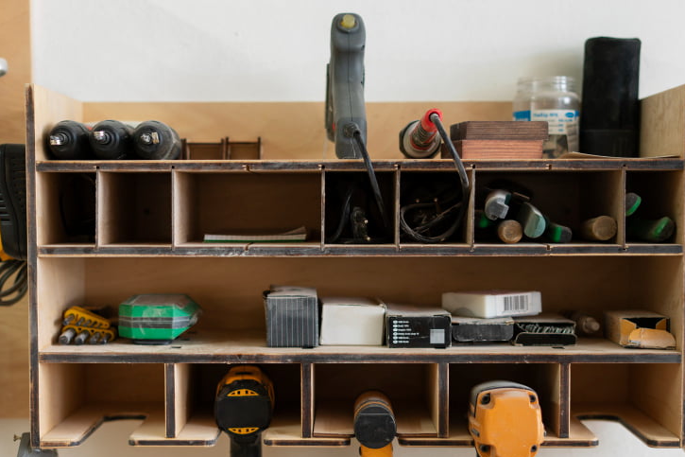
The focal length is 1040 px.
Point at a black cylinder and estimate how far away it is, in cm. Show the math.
Location: (610, 97)
Edges: (608, 155), (612, 38)
Span in the image = √((612 − 608)² + (155 − 38)²) = 117 px
Actual span ≈ 10.8 cm
Distance = focal length × actual span / span in the image = 1040 × 10.8 / 117 = 96.0 cm
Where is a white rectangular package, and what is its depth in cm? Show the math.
Location: (492, 304)
Edges: (441, 303), (541, 304)
Span in the image = √((541 − 441)² + (304 − 303)²) = 100 px
Actual span ≈ 9.0 cm
Distance = focal length × actual span / span in the image = 1040 × 9.0 / 100 = 93.6 cm
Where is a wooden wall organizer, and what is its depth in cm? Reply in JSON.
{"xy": [396, 270], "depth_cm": 101.7}
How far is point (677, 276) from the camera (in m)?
0.904
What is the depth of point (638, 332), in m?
0.908
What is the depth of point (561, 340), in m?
0.918
